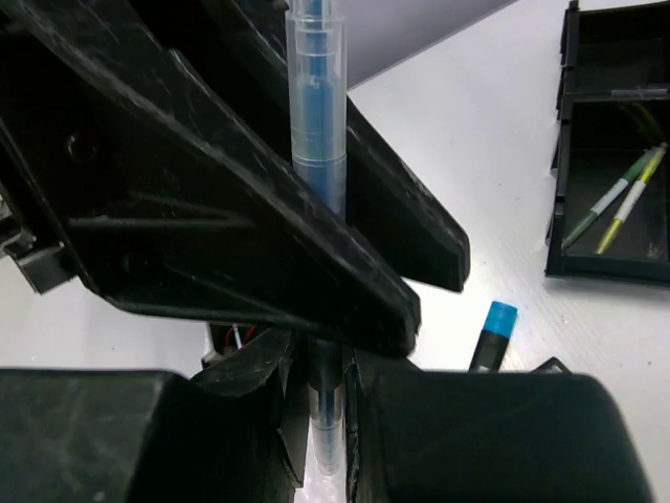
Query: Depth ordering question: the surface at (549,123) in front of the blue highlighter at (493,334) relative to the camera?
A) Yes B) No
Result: B) No
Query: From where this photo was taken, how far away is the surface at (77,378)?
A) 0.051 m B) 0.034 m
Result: B) 0.034 m
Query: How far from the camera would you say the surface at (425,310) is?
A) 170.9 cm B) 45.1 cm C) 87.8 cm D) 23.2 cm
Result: B) 45.1 cm
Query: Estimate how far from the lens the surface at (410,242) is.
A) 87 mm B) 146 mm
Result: A) 87 mm
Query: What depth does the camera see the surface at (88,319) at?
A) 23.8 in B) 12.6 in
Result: A) 23.8 in
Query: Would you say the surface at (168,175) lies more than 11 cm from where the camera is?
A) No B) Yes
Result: A) No
